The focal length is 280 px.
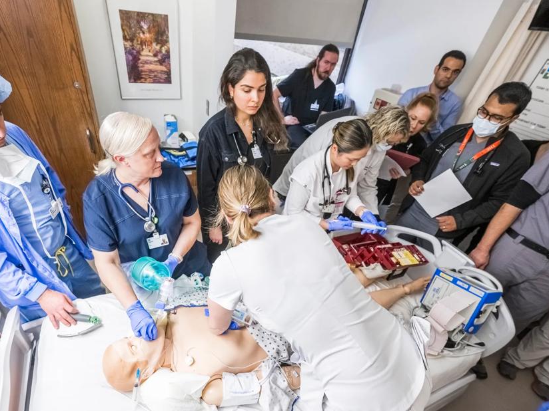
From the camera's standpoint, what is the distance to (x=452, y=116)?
3.12 metres

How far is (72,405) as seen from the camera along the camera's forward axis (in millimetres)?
1060

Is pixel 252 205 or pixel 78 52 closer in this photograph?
pixel 252 205

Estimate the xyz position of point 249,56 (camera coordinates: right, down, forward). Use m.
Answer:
(-0.15, -0.83, 1.57)

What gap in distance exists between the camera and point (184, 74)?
2795 mm

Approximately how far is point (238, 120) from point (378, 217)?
4.93 ft

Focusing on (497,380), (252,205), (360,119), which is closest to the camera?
(252,205)

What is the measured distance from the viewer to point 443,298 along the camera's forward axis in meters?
1.54

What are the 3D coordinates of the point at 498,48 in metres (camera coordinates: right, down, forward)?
(2.05, -1.46, 2.85)

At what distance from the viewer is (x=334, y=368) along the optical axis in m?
1.03

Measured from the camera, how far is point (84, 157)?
7.02 feet

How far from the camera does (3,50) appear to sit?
1.61 metres

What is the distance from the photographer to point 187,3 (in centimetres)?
245

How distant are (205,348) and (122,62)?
251 centimetres

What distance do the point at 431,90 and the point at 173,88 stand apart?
8.63 ft

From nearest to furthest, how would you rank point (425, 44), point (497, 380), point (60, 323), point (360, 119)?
point (60, 323) → point (360, 119) → point (497, 380) → point (425, 44)

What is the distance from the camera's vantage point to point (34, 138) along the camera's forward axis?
187cm

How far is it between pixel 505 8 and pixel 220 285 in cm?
353

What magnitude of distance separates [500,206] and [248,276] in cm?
191

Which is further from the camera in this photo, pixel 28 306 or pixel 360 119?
pixel 360 119

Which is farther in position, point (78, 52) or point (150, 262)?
point (78, 52)

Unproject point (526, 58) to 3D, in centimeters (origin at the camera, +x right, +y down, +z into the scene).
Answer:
(228, -135, 285)

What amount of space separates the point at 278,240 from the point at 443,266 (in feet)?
4.33
